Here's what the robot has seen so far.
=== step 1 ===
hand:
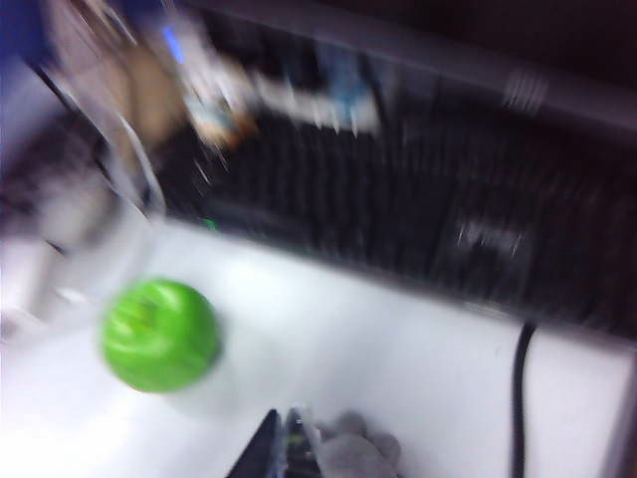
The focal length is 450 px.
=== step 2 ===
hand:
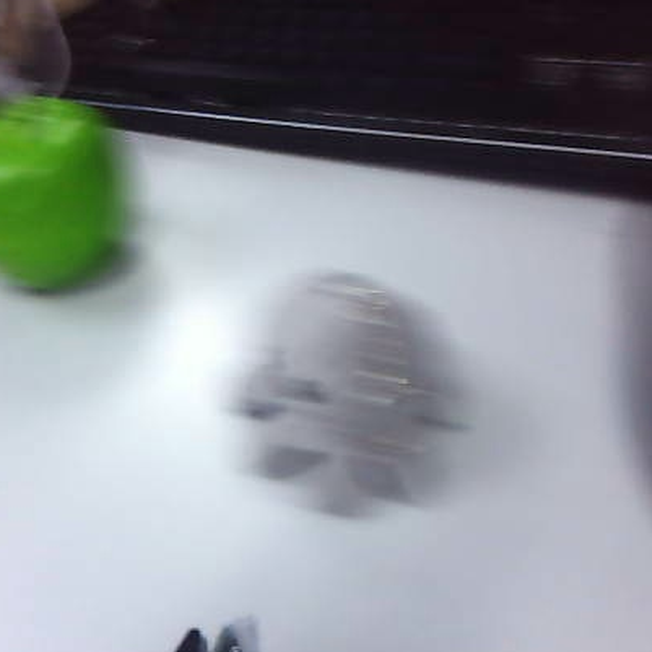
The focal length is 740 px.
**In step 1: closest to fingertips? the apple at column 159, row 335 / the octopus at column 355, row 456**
the octopus

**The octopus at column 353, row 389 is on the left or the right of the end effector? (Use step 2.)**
right

